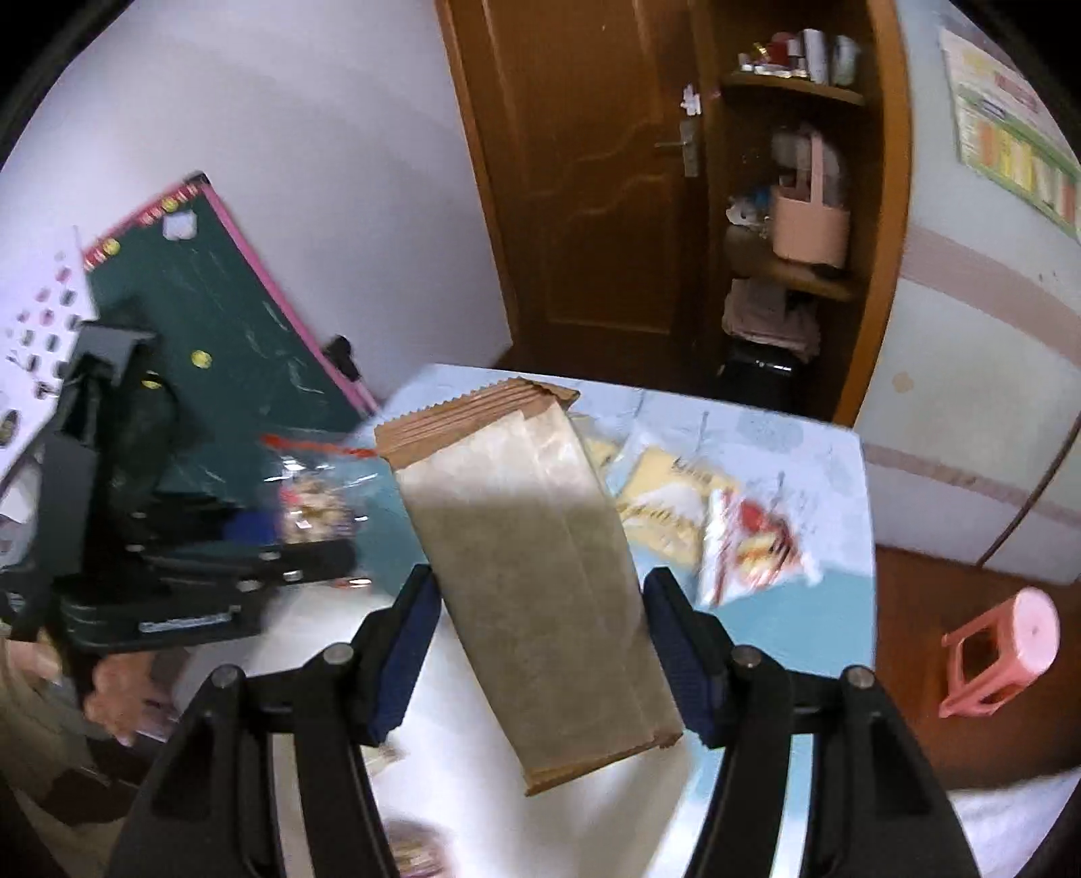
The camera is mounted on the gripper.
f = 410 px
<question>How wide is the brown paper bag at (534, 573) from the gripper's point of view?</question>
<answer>Approximately 5.3 cm.</answer>
